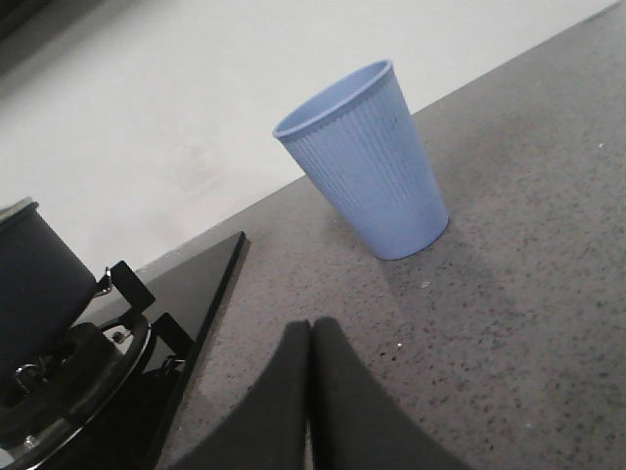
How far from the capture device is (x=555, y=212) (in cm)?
26.0

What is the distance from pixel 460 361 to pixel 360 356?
5.6 centimetres

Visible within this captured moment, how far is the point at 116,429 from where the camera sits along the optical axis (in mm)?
313

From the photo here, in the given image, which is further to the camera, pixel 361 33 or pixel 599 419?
pixel 361 33

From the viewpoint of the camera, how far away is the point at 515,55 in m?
0.534

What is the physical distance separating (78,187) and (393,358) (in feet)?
1.695

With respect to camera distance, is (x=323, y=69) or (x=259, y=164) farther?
(x=259, y=164)

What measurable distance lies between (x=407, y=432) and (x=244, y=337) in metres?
0.278

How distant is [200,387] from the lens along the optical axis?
1.021ft

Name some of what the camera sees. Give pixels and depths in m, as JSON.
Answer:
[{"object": "pot", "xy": [34, 284], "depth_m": 0.339}, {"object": "pale blue ribbed cup", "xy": [367, 162], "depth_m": 0.267}]

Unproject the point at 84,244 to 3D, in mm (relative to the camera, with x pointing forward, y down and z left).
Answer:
(646, 28, 301)

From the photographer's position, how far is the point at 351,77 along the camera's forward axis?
31.7 centimetres

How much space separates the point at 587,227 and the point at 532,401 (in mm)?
104

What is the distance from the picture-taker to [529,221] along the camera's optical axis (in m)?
0.265

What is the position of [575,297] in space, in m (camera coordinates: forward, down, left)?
(0.205, 0.031, -0.112)

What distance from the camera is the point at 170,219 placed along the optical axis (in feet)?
2.066

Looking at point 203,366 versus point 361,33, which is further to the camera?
point 361,33

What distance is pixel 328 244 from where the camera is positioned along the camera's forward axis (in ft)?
1.273
